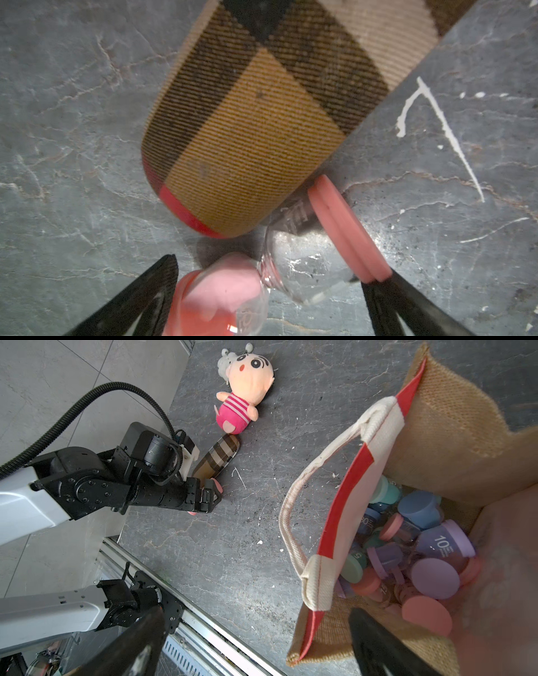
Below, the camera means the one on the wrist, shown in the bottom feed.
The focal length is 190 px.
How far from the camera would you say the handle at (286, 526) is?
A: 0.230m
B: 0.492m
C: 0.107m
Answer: A
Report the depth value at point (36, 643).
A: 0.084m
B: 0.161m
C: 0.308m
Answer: C
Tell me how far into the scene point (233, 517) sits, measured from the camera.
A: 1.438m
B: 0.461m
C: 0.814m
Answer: B
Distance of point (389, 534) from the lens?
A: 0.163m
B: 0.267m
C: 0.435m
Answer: B
